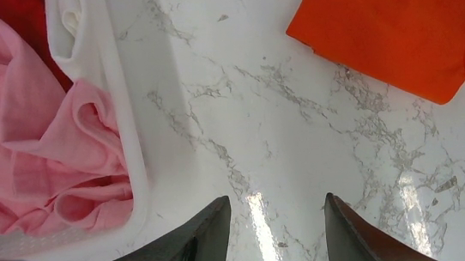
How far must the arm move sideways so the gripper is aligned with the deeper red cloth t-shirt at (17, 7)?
19.5 cm left
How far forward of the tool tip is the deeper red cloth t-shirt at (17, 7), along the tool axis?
16.9 cm
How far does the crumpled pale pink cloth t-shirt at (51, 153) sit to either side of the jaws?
16.3 cm left
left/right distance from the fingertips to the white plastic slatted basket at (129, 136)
11.3 cm left
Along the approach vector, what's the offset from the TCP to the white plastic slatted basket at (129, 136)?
9.9 cm
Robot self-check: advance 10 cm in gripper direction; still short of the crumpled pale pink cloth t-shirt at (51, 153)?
No
